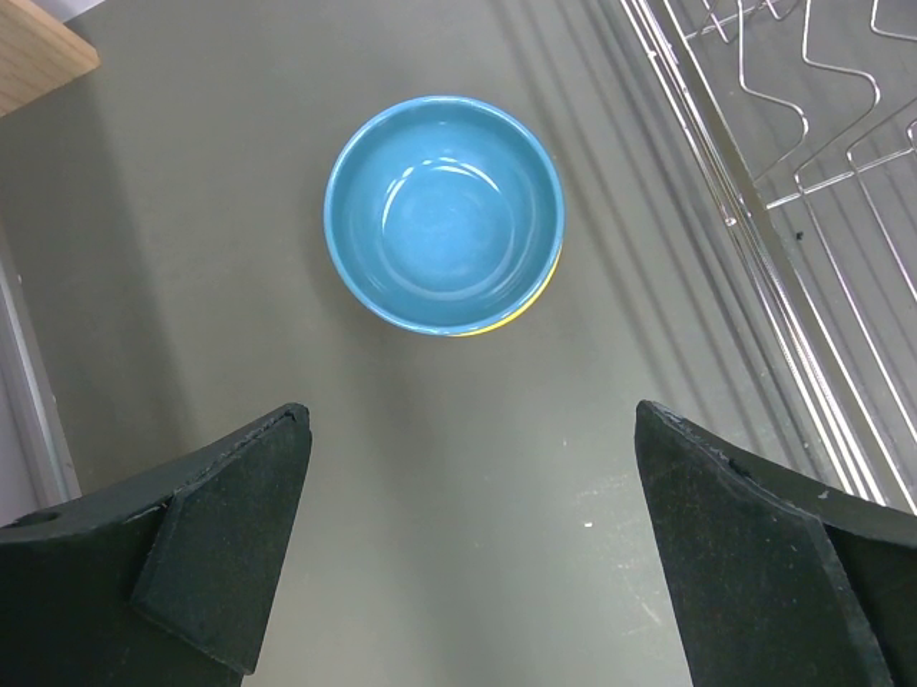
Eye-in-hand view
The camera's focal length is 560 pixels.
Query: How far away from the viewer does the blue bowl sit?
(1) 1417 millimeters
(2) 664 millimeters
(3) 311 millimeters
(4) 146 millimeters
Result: 3
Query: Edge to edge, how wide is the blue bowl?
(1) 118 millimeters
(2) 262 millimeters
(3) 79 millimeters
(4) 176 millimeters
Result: 1
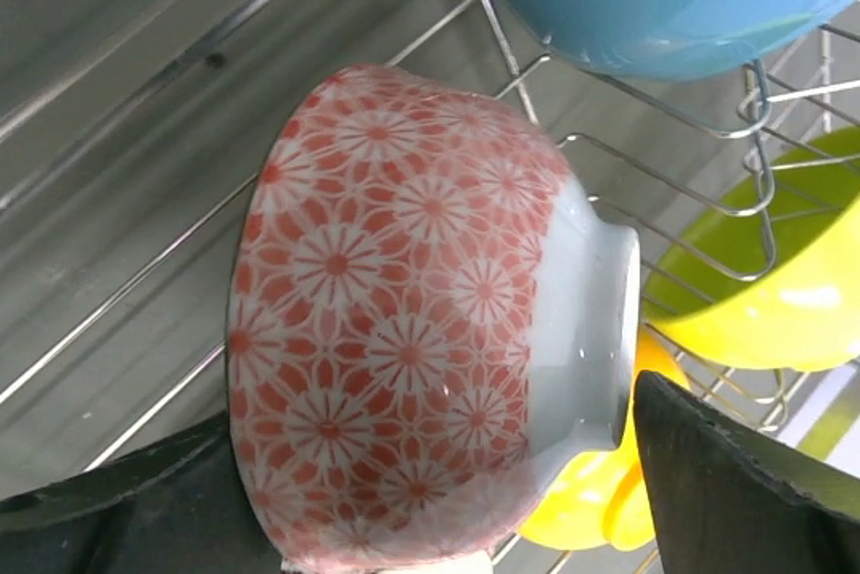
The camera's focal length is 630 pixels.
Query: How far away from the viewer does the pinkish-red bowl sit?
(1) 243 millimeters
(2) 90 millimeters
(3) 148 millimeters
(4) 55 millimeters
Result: 2
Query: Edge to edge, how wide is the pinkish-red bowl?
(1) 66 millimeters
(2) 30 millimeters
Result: 1
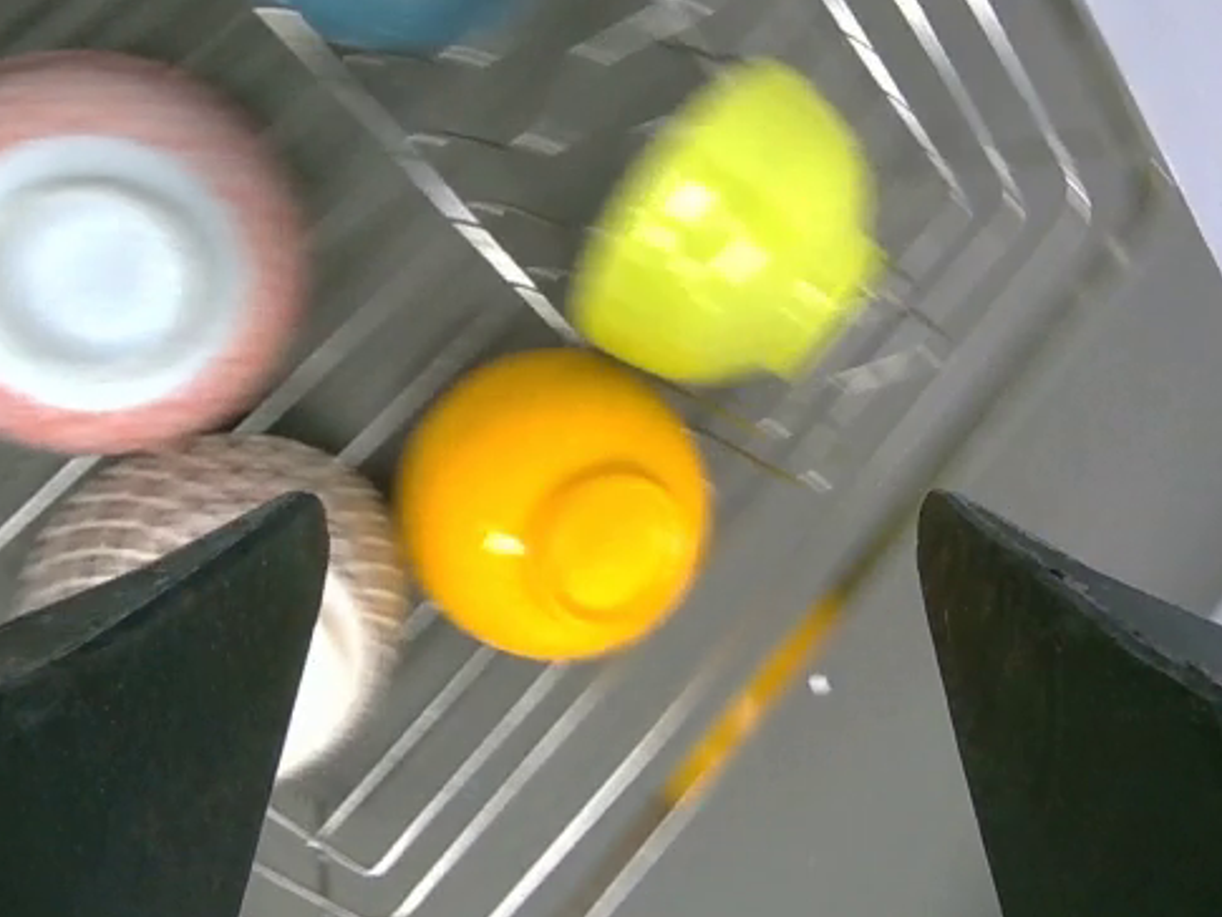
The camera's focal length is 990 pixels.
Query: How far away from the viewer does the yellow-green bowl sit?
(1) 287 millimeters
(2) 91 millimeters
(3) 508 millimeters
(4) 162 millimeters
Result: 1
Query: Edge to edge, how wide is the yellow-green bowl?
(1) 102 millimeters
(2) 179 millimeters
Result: 1
